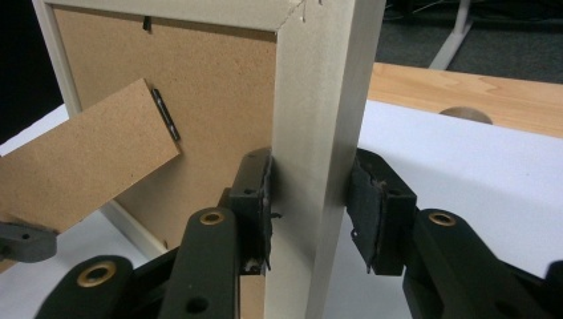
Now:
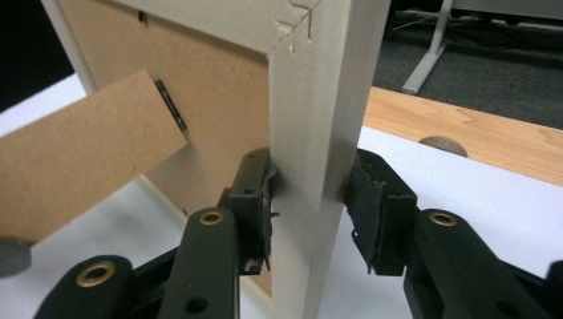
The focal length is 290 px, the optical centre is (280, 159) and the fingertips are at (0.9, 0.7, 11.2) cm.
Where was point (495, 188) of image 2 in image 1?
[523, 153]
